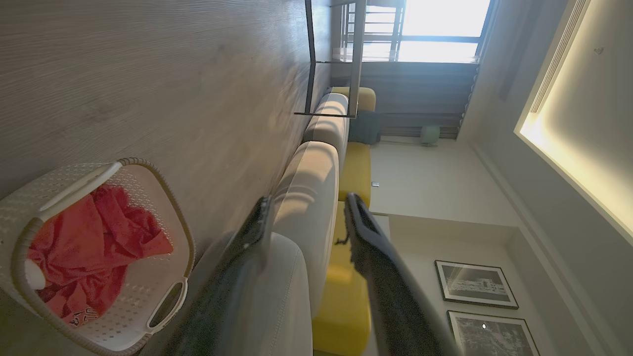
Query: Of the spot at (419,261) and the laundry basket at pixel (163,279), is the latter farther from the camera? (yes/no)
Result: no
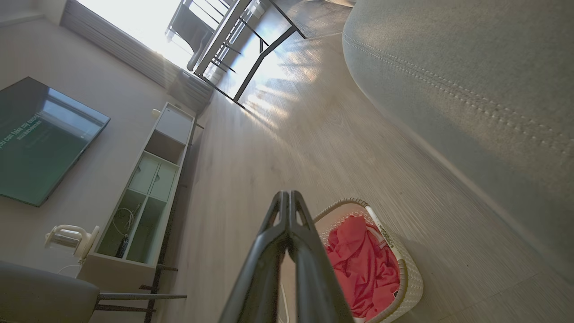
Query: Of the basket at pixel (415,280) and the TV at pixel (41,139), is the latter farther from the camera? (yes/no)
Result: yes
